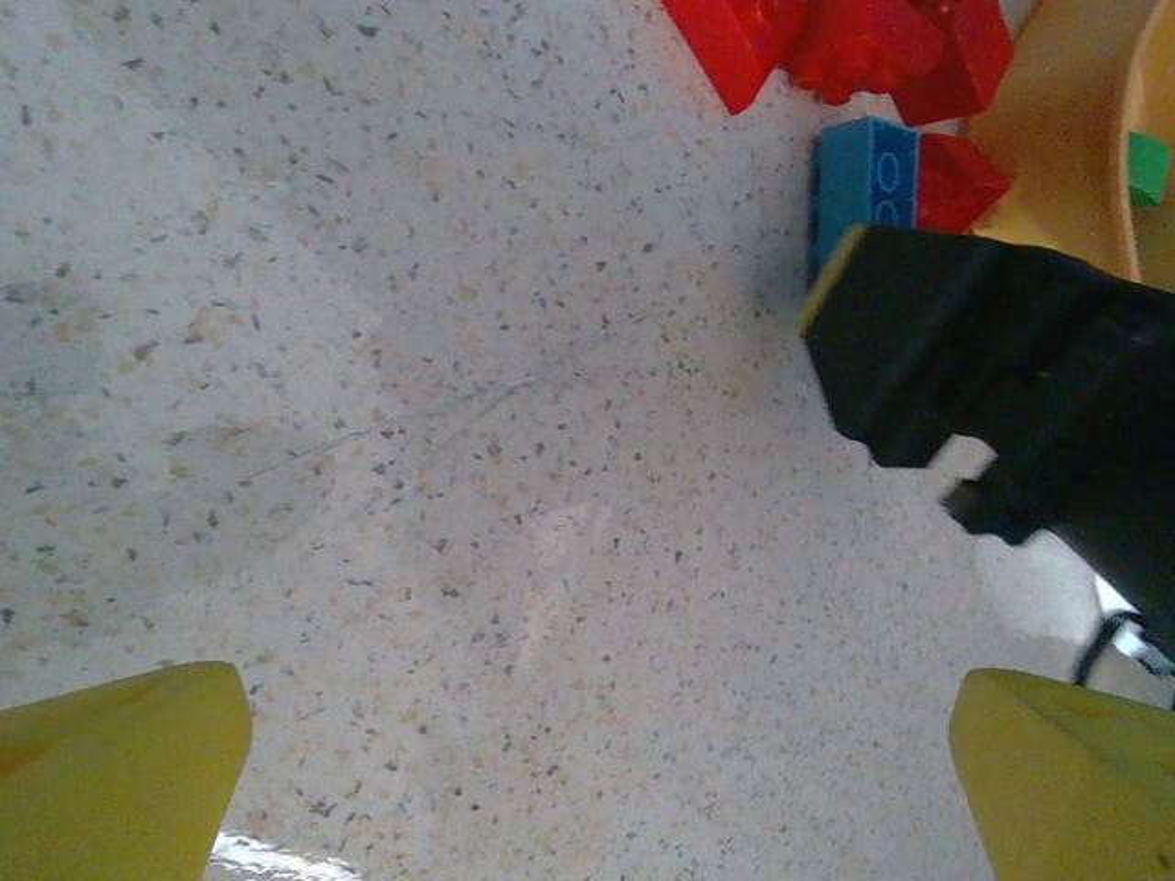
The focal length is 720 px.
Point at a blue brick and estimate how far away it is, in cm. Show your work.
Position in the image: (867, 156)
Opposite edges: (815, 193), (914, 196)
Apparent size = √((914 − 815)² + (196 − 193)²) = 99 px
Real size ≈ 3.5 cm
Distance from the camera = focal length × real size / apparent size = 720 × 3.5 / 99 = 25.5 cm
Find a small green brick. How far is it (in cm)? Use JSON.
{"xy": [1148, 193], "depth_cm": 38.9}
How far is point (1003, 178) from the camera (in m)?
0.286
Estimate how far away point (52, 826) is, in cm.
6.2
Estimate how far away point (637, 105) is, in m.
0.201
